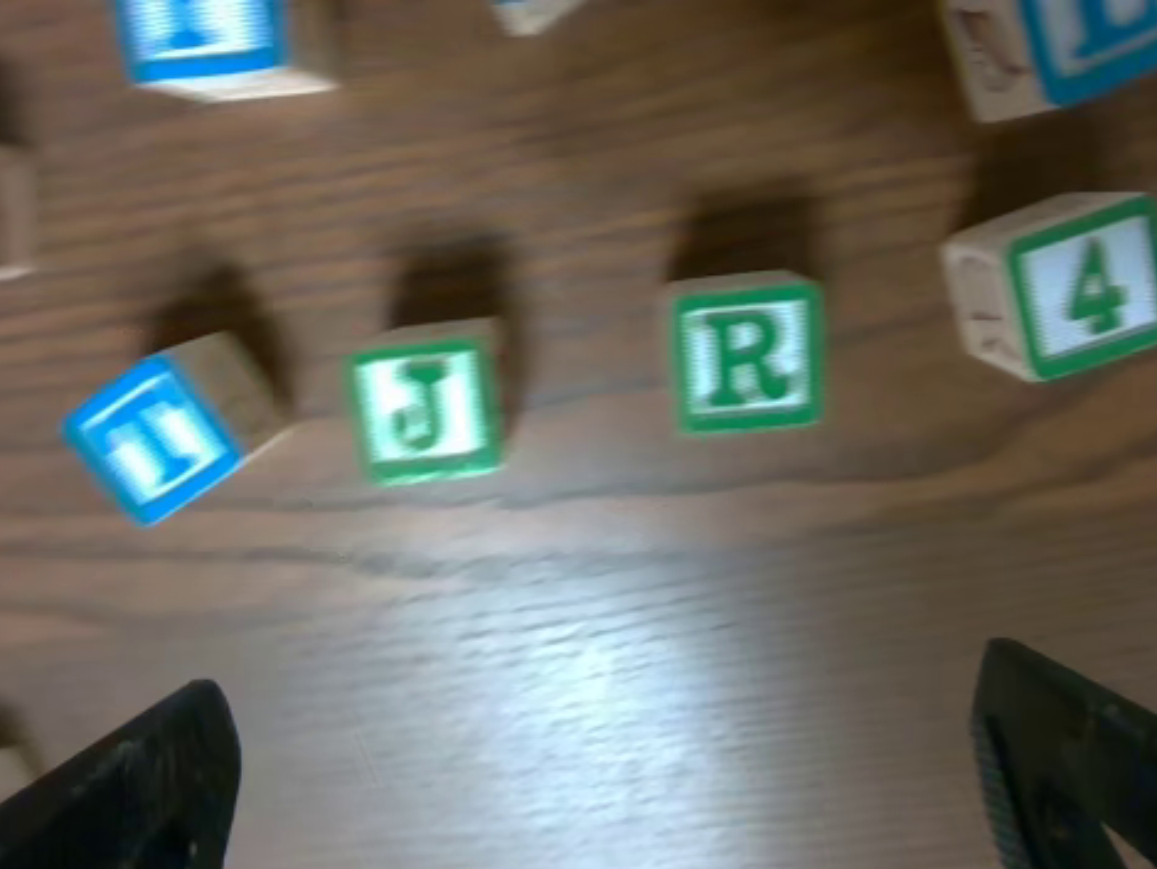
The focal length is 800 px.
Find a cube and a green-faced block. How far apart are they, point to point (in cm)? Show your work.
Cube: at (180, 419), depth ≈ 17.5 cm
Green-faced block: at (749, 316), depth ≈ 16.2 cm
Offset in the image plane ≈ 12.4 cm
Depth offset = 17.5 - 16.2 = 1.3 cm
Distance = sqrt(offset in the image plane^2 + depth offset^2) = sqrt(12.4^2 + 1.3^2) = 12.5 cm
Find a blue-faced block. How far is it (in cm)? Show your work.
Pixel: (212, 50)
Edges: (124, 50), (328, 50)
Size in the image = 328 - 124 = 204 px
Real size ≈ 3.9 cm
Distance = focal length * real size / size in the image = 800 * 3.9 / 204 = 15.3 cm
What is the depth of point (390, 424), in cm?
17.2
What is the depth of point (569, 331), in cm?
19.5
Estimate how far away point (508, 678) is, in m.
0.223
